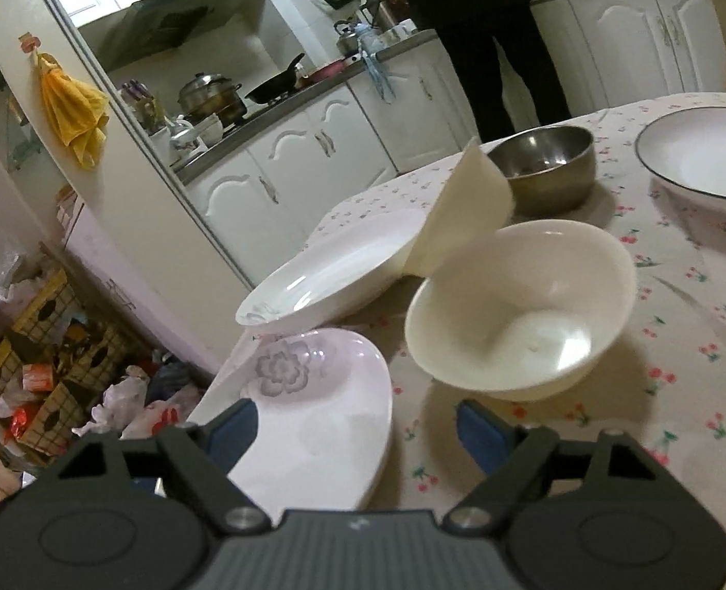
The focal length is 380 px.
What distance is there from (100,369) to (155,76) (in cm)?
129.3

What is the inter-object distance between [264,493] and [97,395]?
3.784 feet

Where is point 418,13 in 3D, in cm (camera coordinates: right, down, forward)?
(20.8, -106.9, 116.6)

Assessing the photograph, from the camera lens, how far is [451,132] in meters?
1.715

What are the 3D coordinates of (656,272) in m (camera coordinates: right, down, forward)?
(0.160, -0.015, 0.166)

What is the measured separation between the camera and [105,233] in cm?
70.1

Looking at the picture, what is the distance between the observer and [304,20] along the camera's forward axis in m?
1.785

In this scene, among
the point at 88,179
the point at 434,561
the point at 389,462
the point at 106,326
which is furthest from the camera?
the point at 106,326

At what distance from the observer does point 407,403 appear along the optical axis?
190 millimetres

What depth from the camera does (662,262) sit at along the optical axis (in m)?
0.168

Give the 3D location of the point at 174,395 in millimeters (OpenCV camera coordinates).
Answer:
(-539, 280, 982)

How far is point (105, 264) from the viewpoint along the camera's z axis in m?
0.873

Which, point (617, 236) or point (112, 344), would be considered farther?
point (112, 344)

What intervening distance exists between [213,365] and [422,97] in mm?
1485

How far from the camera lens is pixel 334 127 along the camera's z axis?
1.616 meters

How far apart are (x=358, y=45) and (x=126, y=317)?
5.080 feet

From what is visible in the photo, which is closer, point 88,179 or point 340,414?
point 340,414

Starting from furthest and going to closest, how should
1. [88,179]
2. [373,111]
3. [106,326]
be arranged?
[373,111] → [106,326] → [88,179]

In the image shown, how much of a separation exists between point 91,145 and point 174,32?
114.9 centimetres

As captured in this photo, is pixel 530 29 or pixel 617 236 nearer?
pixel 617 236

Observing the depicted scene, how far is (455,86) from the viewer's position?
1550 mm

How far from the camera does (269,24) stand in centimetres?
173.6

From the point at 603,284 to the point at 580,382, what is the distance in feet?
0.156
